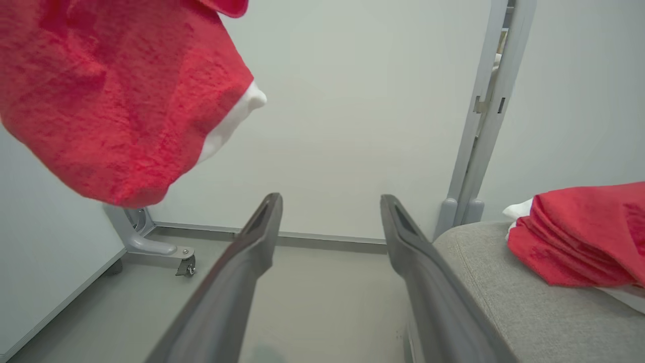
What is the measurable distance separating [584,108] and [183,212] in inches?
42.74

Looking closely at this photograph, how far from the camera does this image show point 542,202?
0.28 m

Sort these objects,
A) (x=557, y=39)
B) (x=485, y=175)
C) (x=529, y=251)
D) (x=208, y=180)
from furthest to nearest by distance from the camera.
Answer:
(x=208, y=180) → (x=485, y=175) → (x=557, y=39) → (x=529, y=251)

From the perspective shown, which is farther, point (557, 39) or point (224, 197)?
point (224, 197)

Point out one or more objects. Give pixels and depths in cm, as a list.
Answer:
- caster (187, 266): 69.1 cm

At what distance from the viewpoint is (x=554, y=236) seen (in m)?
0.26

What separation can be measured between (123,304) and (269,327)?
1.326 ft

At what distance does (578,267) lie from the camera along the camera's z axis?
0.801 feet

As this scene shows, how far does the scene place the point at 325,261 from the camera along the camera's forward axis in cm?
75.6

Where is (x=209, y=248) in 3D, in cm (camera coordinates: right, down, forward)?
(-37.1, 22.5, 80.7)

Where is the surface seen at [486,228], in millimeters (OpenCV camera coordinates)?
(248, 74, 372)

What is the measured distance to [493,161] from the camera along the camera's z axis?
588 millimetres

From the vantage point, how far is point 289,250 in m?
0.80

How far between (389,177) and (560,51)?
430mm

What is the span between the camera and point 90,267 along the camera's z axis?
0.60 meters

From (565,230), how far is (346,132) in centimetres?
44.8

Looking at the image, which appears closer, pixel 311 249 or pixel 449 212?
pixel 449 212

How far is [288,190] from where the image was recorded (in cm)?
70.6
